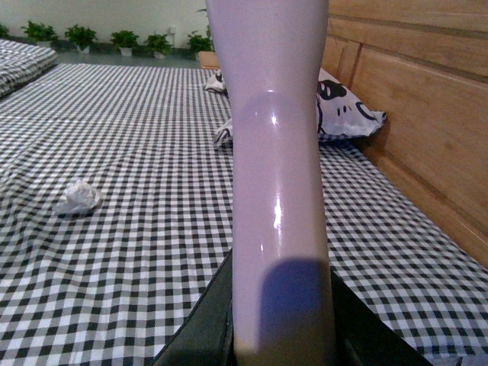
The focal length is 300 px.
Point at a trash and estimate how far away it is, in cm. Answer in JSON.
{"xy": [77, 196], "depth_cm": 49.9}
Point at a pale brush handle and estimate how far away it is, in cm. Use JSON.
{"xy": [277, 176], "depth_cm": 7.7}
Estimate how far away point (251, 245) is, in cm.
7.3
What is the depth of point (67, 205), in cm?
49.7
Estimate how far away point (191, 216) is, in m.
0.52
